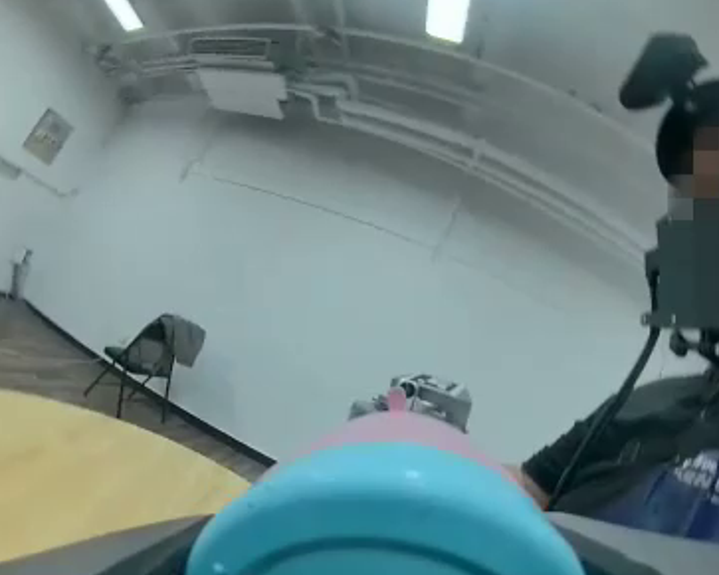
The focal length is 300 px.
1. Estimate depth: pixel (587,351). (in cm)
264.0 cm
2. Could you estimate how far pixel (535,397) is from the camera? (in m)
2.516 m
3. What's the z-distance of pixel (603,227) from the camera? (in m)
2.719 m
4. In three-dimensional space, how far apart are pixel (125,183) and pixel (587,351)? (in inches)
241.5 in
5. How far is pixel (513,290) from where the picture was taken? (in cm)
288.6 cm
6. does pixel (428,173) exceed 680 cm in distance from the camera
no
